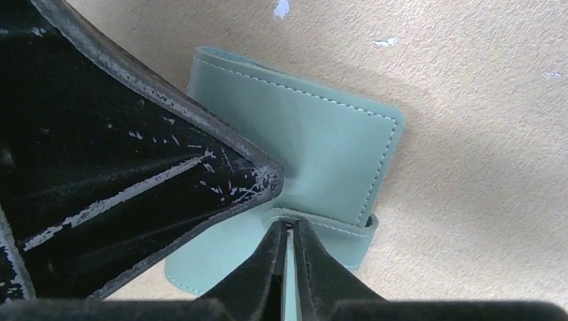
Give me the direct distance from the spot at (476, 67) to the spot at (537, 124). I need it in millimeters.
29 millimeters
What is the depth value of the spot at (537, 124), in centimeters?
13.6 centimeters
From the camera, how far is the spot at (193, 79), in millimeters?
145 millimeters
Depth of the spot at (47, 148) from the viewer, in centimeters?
8.5 centimeters
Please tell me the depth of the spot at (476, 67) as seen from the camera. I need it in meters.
0.135 meters
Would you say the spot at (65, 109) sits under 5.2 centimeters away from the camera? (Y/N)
N
